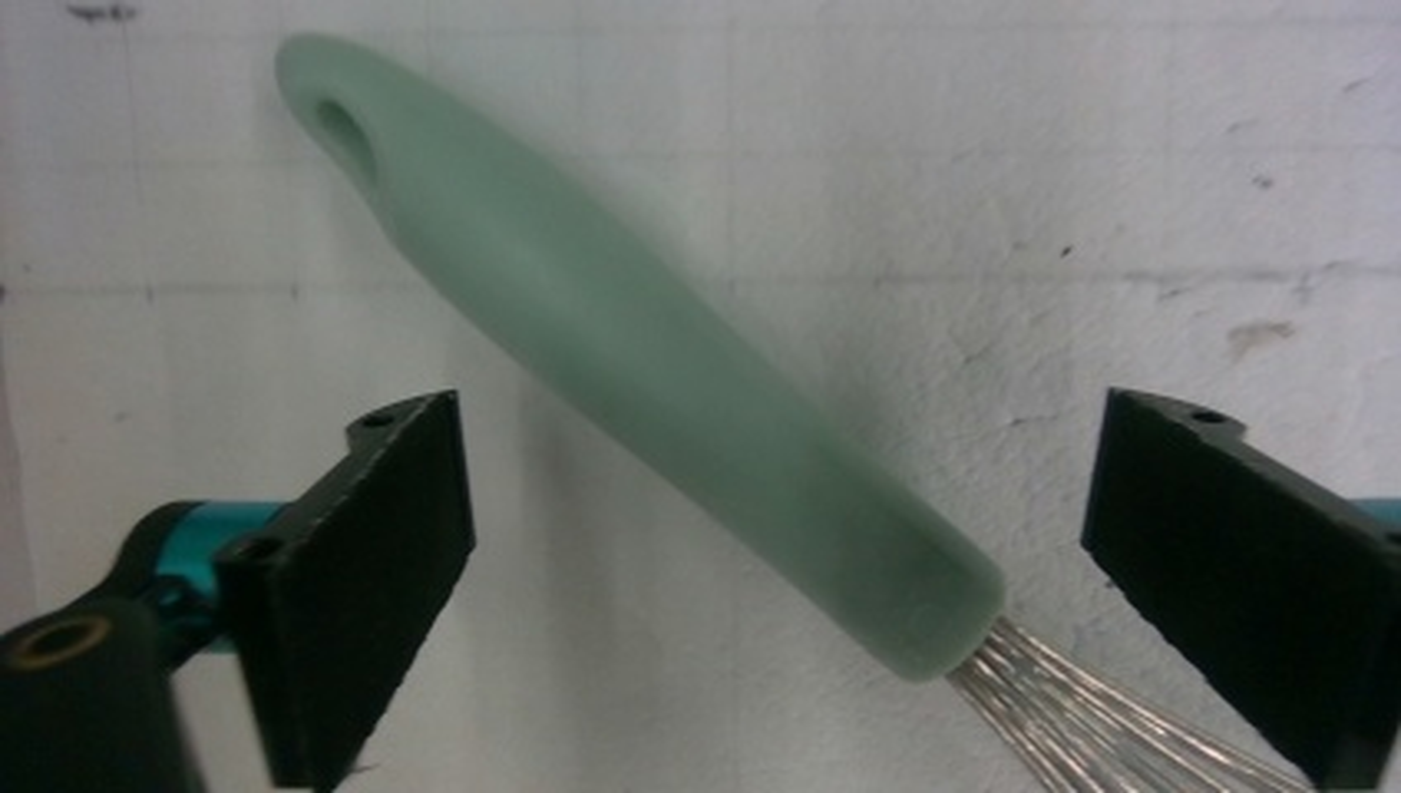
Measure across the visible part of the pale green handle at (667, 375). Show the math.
Actual size ≈ 13.7 cm
Endpoints: (283, 46), (978, 642)
Size in pixels = √((978 - 283)² + (642 - 46)²) = 916 px
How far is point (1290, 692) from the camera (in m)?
0.067
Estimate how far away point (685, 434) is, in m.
0.105
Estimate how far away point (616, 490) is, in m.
0.118
